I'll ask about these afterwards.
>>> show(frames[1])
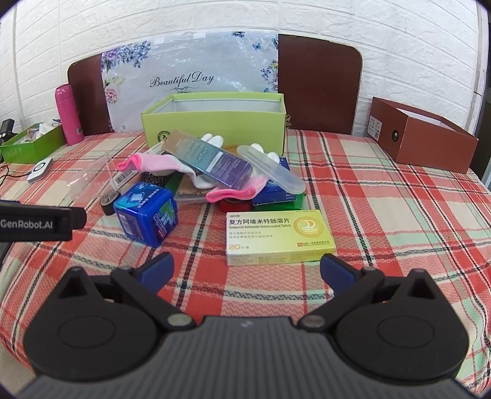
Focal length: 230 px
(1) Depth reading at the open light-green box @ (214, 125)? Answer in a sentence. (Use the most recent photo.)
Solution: The estimated depth of the open light-green box @ (214, 125) from the camera is 390 millimeters.
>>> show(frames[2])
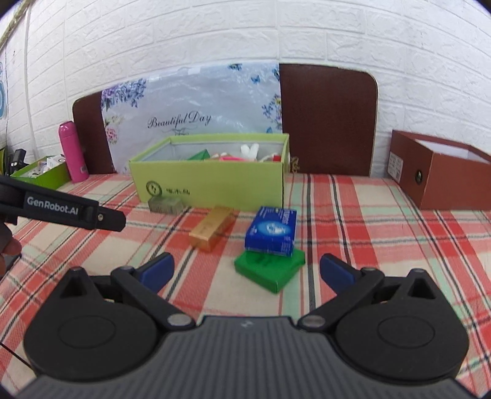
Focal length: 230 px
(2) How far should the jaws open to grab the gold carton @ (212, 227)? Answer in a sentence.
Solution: Edge to edge, the gold carton @ (212, 227) spans 37 millimeters.
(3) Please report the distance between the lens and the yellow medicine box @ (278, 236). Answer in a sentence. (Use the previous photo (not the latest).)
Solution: The camera sees the yellow medicine box @ (278, 236) at a depth of 244 millimeters.
